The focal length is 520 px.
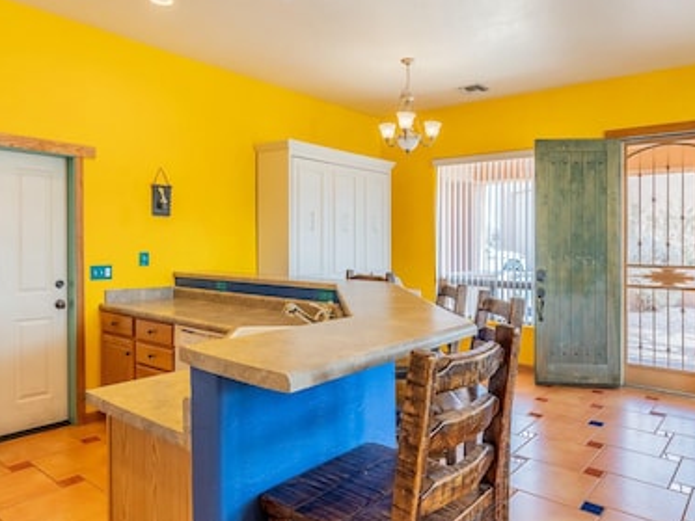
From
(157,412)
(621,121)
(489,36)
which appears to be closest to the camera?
(157,412)

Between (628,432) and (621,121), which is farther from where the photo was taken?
(621,121)

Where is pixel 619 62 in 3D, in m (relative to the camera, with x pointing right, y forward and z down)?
(2.39, 4.45, -1.74)

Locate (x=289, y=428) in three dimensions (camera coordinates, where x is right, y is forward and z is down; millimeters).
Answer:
(-137, 1262, 412)

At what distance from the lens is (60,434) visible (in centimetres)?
378

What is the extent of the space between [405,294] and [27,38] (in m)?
3.17

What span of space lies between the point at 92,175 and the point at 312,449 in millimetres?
3442

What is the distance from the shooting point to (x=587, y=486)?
109 inches

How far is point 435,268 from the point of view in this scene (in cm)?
618

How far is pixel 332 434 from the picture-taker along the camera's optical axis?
1397 millimetres

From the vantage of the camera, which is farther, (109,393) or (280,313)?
(280,313)

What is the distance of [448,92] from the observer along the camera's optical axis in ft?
18.0

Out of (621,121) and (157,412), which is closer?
(157,412)

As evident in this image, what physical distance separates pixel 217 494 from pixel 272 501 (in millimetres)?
126

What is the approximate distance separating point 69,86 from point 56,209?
2.91 feet

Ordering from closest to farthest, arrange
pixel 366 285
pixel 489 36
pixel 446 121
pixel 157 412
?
pixel 157 412 < pixel 366 285 < pixel 489 36 < pixel 446 121

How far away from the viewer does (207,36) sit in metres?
4.17

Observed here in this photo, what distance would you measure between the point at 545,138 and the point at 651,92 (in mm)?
1009

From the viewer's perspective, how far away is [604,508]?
2.52 m

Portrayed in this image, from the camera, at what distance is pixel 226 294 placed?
4.00 m

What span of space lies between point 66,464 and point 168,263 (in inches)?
70.2

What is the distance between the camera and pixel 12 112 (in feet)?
12.0

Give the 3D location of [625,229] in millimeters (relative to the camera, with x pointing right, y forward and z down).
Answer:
(2676, 4814, -294)
